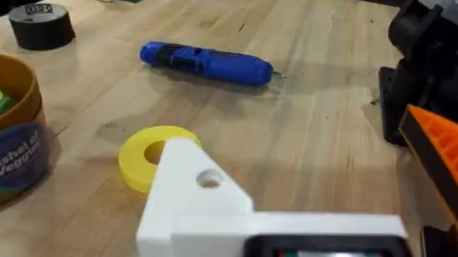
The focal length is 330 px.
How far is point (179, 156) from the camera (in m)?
0.14
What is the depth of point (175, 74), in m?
0.51
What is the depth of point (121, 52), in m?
0.55
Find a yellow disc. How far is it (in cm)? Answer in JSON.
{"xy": [150, 154], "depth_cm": 36.4}
